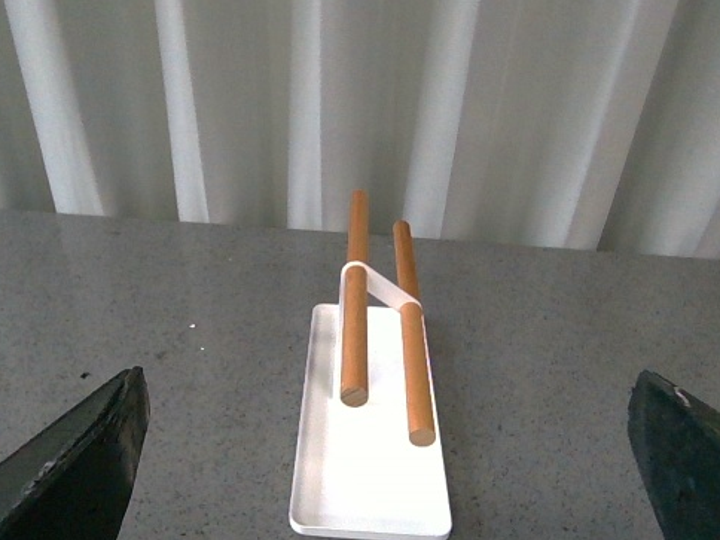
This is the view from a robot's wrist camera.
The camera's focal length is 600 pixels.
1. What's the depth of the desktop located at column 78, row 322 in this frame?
54.9 cm
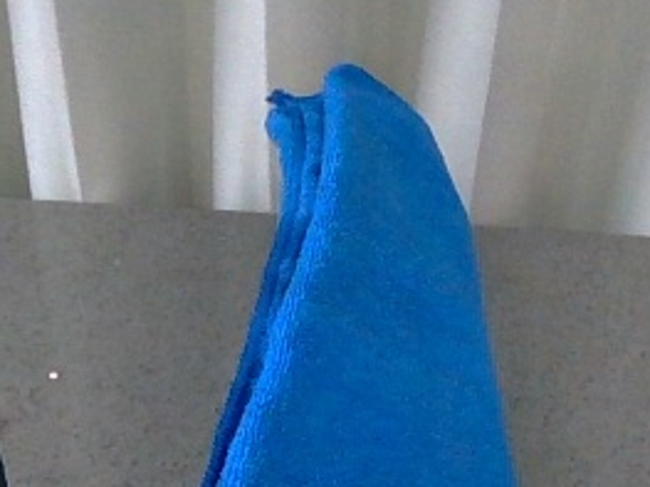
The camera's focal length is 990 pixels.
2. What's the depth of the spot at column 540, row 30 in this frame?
66.4 cm
